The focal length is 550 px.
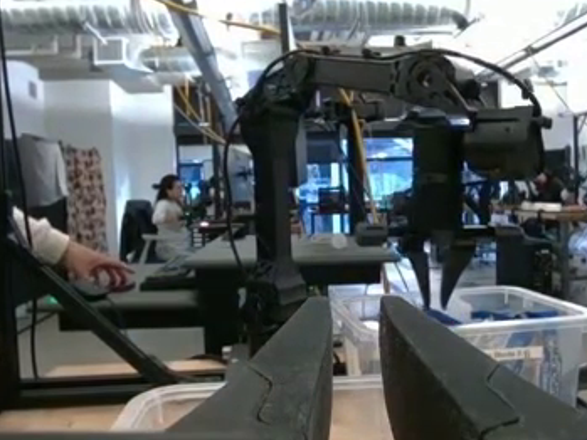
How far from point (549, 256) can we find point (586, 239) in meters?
0.383

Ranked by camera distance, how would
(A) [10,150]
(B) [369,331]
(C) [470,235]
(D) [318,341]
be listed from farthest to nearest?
(A) [10,150] → (C) [470,235] → (B) [369,331] → (D) [318,341]

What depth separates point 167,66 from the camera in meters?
5.345

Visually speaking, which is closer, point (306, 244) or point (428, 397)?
point (428, 397)

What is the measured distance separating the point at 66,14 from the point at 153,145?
4.805ft

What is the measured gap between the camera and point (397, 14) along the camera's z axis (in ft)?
14.995

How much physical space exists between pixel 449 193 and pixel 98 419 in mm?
518

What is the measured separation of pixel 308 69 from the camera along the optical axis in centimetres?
69.5

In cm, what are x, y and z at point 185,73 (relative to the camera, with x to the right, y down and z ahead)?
(-105.9, -145.4, 542.5)

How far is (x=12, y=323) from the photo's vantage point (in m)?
0.740

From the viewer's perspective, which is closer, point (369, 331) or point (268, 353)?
point (268, 353)

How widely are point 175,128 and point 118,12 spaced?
1.336 metres

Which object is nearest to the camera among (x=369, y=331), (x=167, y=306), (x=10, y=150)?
(x=369, y=331)

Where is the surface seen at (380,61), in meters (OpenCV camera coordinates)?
(0.101, -0.183, 0.625)

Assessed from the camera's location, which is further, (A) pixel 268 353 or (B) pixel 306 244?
(B) pixel 306 244

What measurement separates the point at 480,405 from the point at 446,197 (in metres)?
0.542

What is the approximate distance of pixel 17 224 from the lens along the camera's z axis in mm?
743

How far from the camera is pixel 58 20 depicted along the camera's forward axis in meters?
4.386

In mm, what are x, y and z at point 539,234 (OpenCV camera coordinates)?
(2172, 127, 4741)

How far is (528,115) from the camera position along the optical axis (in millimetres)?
530

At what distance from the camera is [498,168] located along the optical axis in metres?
0.545

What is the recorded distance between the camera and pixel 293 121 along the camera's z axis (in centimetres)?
75.0
